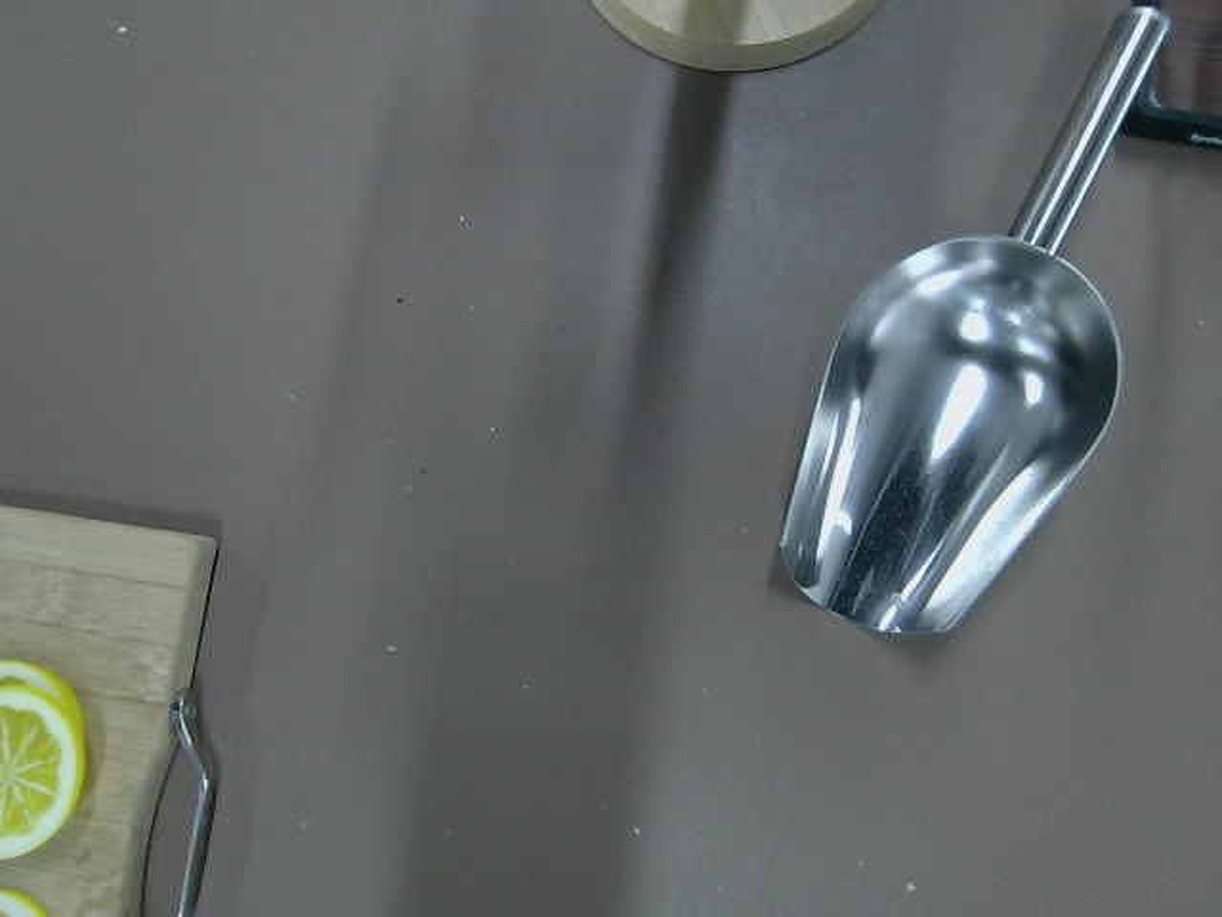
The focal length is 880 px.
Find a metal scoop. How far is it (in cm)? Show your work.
Location: (951, 434)
Edge pixels: (912, 256), (1117, 396)
Apparent size = sqrt((1117 - 912)**2 + (396 - 256)**2) = 248 px
Actual size ~ 8.6 cm
Depth = focal length * actual size / apparent size = 880 * 8.6 / 248 = 30.5 cm
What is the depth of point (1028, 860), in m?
0.327
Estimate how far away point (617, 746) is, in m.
0.342
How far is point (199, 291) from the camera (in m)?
0.377
